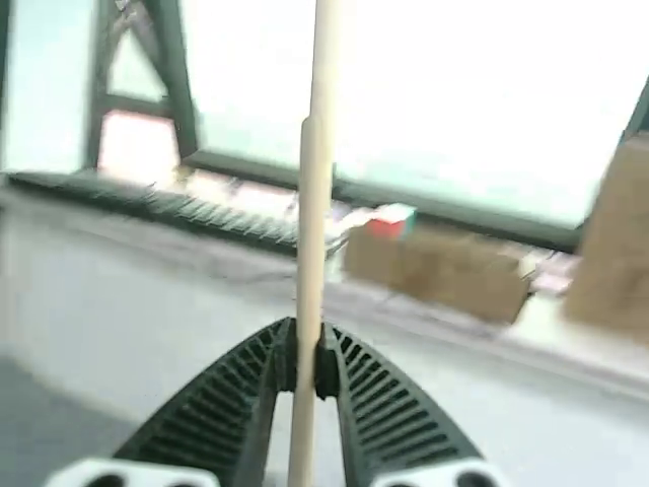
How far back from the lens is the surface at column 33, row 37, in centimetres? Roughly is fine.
66 centimetres
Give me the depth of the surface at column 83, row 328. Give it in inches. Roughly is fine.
25 inches
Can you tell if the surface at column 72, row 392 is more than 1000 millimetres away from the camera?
No
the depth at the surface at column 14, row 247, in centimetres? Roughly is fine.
68 centimetres
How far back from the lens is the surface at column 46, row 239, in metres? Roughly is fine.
0.65 metres
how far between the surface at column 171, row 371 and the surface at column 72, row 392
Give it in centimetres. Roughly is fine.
17 centimetres
